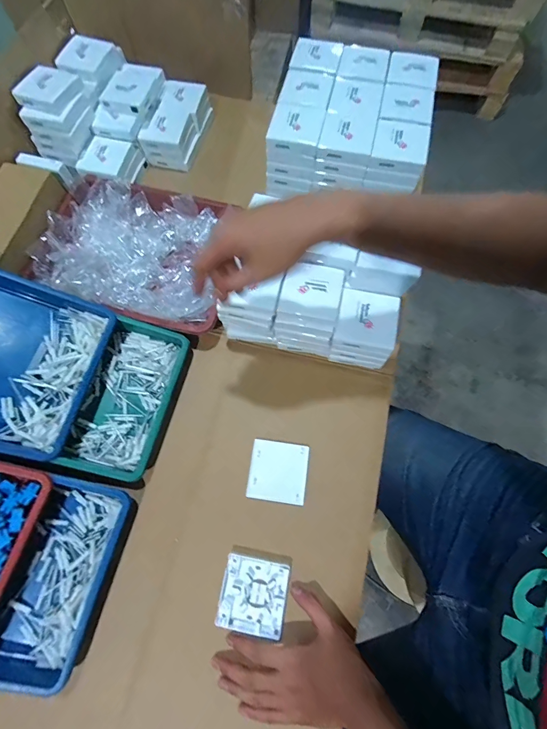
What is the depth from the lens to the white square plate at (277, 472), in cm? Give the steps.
Edge pixels: (282, 442), (274, 502)
Actual span parallel to the image plane ≈ 9.5 cm
Span in the image = sqrt((282 - 274)^2 + (502 - 442)^2) = 61 px
Focal length ≈ 340 px
Distance = focal length * actual span / span in the image = 340 * 9.5 / 61 = 53.0 cm
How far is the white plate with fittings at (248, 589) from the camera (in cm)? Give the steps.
Edge pixels: (265, 553), (248, 636)
Actual span parallel to the image plane ≈ 11.7 cm
Span in the image = sqrt((265 - 248)^2 + (636 - 553)^2) = 85 px
Distance = focal length * actual span / span in the image = 340 * 11.7 / 85 = 46.8 cm
